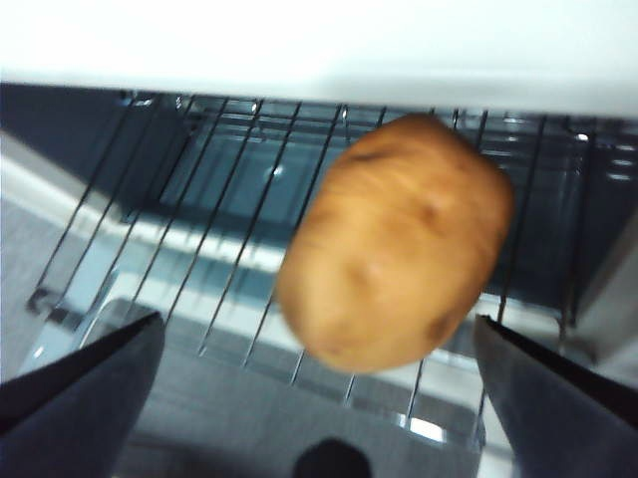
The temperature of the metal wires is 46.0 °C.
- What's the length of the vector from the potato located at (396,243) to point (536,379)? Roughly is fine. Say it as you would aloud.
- two inches
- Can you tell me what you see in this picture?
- A lumpy golden-brown item that looks like a potato or bread roll rests on a wire rack, with my dark gripper fingers at the edges of the view.
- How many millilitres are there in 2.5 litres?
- 2,500 millilitres
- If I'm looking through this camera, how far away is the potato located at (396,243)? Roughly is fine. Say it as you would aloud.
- five inches
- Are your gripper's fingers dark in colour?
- Yes, they are.
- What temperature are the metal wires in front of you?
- 46.0 °C
